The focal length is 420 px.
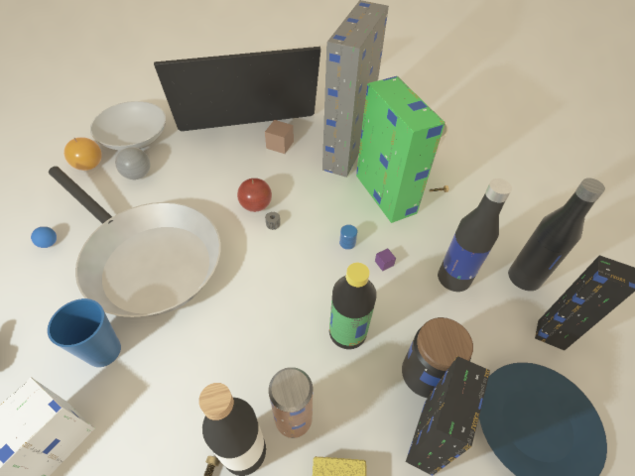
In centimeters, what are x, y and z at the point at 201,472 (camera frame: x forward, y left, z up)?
(56.5, 15.4, -31.2)

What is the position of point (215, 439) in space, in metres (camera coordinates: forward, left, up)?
(0.443, 0.106, -0.211)

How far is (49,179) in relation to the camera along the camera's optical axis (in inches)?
35.14

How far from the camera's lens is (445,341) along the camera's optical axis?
0.557 m

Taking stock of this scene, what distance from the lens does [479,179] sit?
91.5cm

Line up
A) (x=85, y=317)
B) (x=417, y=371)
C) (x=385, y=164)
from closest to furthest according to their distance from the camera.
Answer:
1. (x=417, y=371)
2. (x=85, y=317)
3. (x=385, y=164)

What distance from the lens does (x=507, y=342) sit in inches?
27.01

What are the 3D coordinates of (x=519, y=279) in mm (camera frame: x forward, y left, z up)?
(737, -351, -72)

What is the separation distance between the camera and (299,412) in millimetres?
497

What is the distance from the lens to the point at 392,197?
795mm

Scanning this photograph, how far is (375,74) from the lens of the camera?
2.823 feet

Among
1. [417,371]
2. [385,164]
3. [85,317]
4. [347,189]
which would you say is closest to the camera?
[417,371]

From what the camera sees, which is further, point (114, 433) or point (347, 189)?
point (347, 189)

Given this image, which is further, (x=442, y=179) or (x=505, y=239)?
(x=442, y=179)

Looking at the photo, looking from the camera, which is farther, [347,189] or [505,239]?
[347,189]

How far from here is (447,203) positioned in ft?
2.857

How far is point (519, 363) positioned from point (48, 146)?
104.6cm

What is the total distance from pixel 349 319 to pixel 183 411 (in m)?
0.275

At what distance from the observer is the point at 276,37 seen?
127.6 cm

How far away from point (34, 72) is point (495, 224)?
1.218 meters

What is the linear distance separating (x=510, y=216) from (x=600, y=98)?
0.542 m

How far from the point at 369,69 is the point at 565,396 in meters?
0.634

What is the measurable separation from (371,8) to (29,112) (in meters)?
0.847
